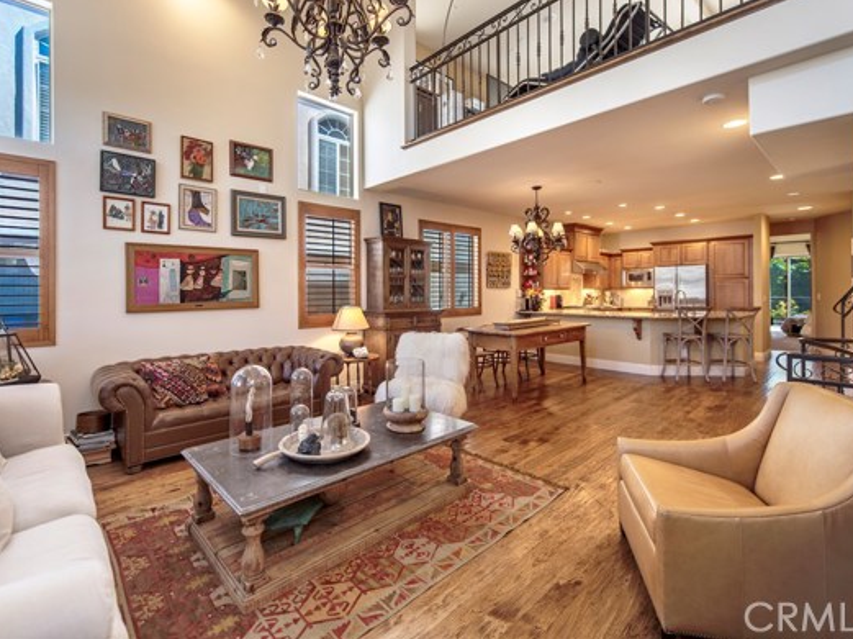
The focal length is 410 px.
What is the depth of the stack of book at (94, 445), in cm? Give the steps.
Edges: (68, 440), (115, 440)
Real size ≈ 36.9 cm
Size in pixels = 115 - 68 = 47 px
Distance = focal length × real size / size in pixels = 410 × 36.9 / 47 = 321.9 cm
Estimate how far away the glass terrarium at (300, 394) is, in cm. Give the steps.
Edges: (298, 367), (297, 429)
Real size ≈ 39.6 cm
Size in pixels = √((298 - 297)² + (429 - 367)²) = 62 px
Distance = focal length × real size / size in pixels = 410 × 39.6 / 62 = 261.9 cm
